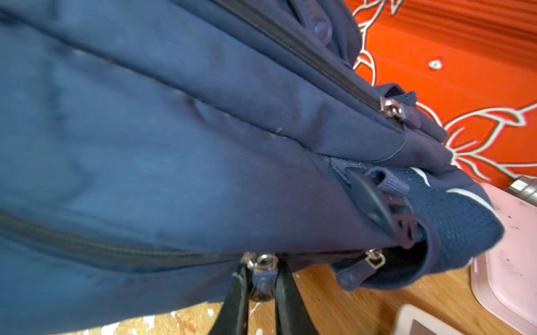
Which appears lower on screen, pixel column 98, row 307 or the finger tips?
pixel column 98, row 307
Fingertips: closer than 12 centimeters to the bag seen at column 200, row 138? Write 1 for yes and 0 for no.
1
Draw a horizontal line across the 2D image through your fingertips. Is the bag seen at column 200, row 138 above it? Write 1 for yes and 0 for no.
1
